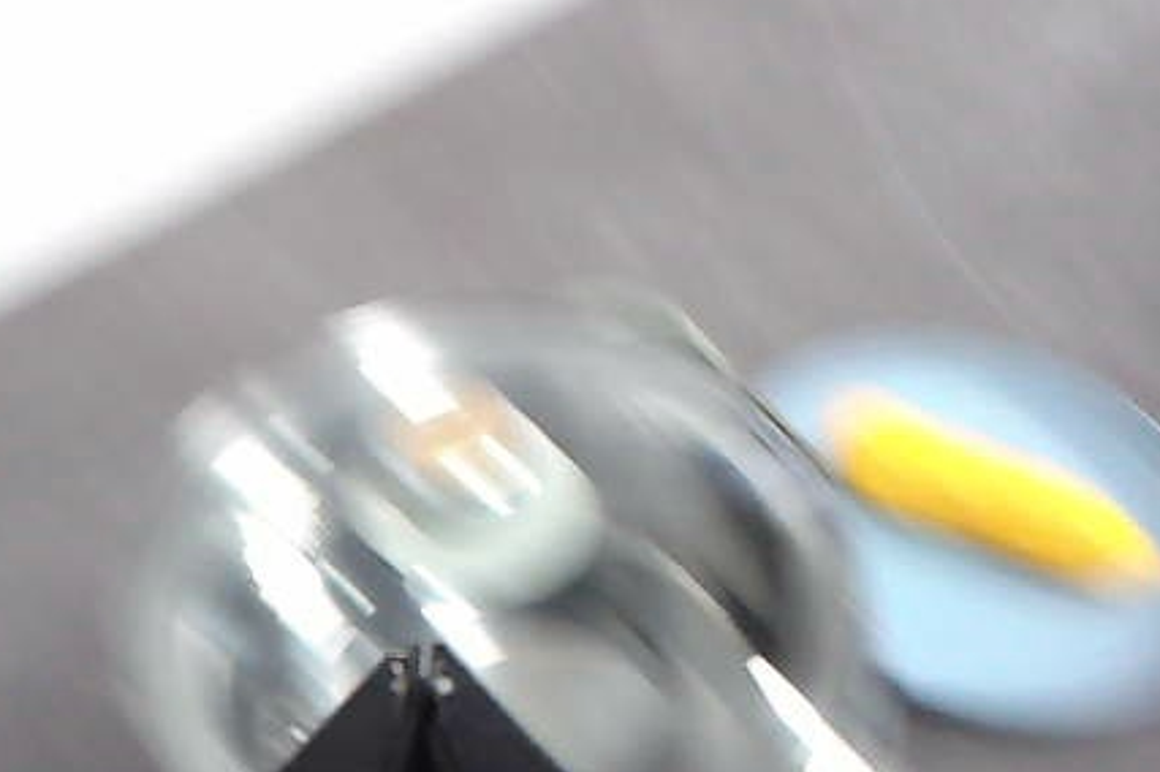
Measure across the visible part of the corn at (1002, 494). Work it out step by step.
True size ≈ 4.3 cm
Edges: (981, 545), (1020, 453)
Size in the image = √((1020 - 981)² + (545 - 453)²) = 100 px
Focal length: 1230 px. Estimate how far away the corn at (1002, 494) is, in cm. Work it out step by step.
Distance = focal length · true size / size in the image = 1230 · 4.3 / 100 = 52.9 cm
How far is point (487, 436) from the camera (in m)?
0.373
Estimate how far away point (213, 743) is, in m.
0.384
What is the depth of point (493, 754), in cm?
10.3
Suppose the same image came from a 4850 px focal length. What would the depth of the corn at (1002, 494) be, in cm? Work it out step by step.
Distance = focal length · true size / size in the image = 4850 · 4.3 / 100 = 208.6 cm
